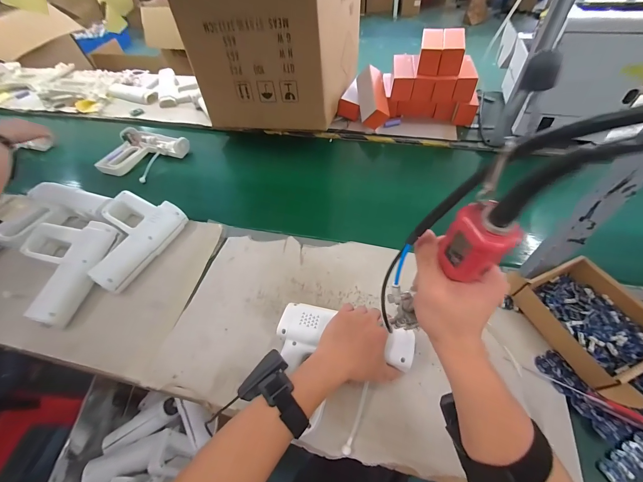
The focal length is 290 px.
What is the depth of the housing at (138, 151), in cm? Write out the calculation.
Endpoints: (94, 166), (189, 141)
Real span ~ 29.3 cm
Span in the image = sqrt((189 - 94)**2 + (166 - 141)**2) = 98 px
Depth = focal length * real span / span in the image = 290 * 29.3 / 98 = 86.7 cm
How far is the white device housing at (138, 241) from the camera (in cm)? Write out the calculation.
Endpoints: (92, 279), (169, 202)
Real span ~ 24.3 cm
Span in the image = sqrt((169 - 92)**2 + (279 - 202)**2) = 109 px
Depth = focal length * real span / span in the image = 290 * 24.3 / 109 = 64.7 cm
